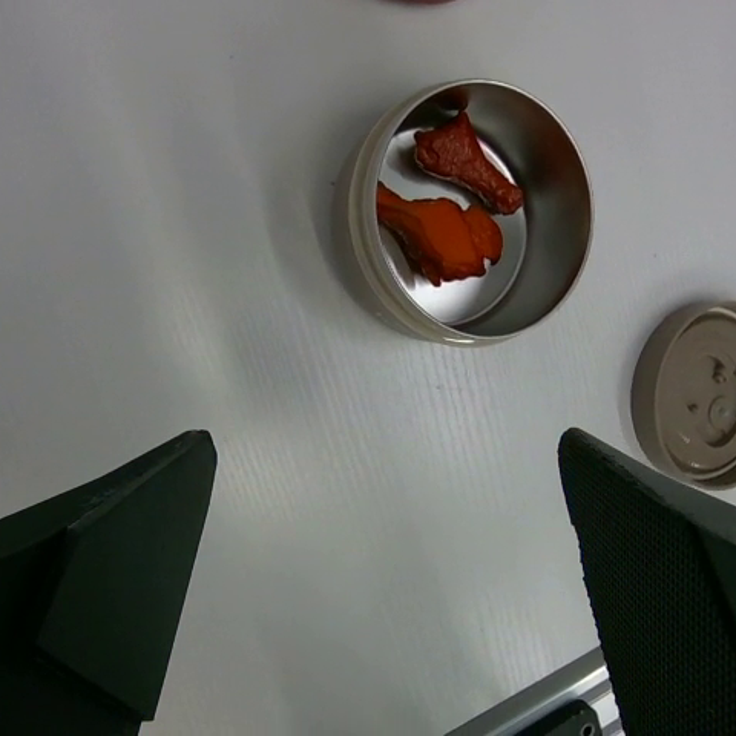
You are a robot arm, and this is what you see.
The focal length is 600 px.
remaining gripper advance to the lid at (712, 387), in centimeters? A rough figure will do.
Approximately 15 centimeters
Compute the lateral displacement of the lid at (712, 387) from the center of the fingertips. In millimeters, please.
Right by 209 millimeters
